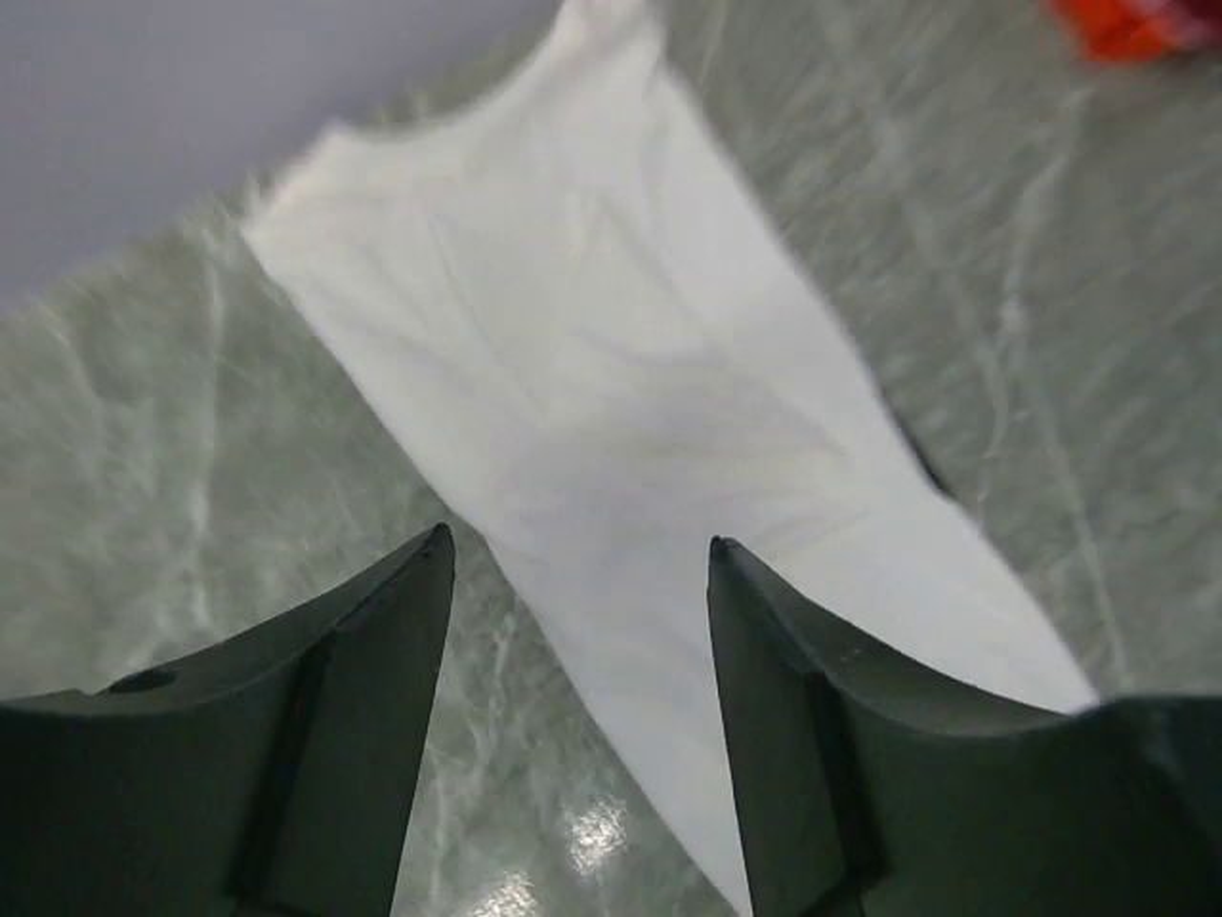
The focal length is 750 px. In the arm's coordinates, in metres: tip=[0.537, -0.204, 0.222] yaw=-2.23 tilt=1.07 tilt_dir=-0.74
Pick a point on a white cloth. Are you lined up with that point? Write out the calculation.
White cloth: at (548, 281)
Spot straight below the gripper: (529, 577)
Gap right in the picture ≈ 0.003 m
Gap up in the picture ≈ 0.134 m
Picture right, in the arm's axes = (cos(yaw), sin(yaw)) = (cos(-2.23), sin(-2.23)) = (-0.612, -0.790)
Picture up, in the arm's axes = (-sin(yaw), cos(yaw)) = (0.790, -0.612)
Move = gap right × picture right + gap up × picture up = 0.003 × (-0.612, -0.790) + 0.134 × (0.790, -0.612) = (0.104, -0.084) m
Target = tip + move = (0.537, -0.204) + (0.104, -0.084) = (0.641, -0.288) m
Length of the move = √(0.104² + (-0.084)²) = 0.134 m
Lined up (within 0.02 m)? 0.134 ≥ 0.02, so no
